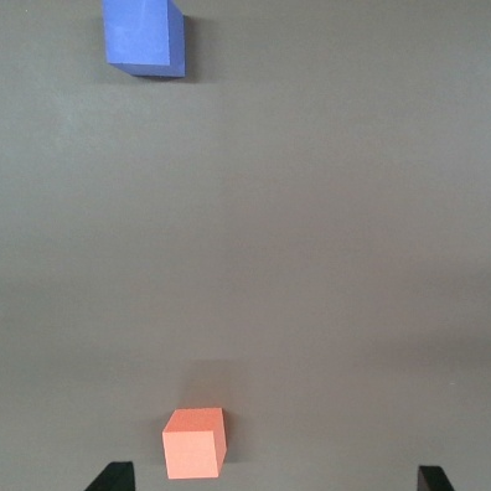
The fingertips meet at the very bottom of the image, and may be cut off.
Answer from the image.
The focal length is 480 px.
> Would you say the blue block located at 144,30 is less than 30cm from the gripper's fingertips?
No.
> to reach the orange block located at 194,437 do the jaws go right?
No.
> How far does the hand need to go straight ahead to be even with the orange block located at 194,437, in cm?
About 38.1cm.
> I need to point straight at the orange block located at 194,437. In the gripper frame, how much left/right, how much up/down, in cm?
Left by 12.3cm, down by 14.6cm.
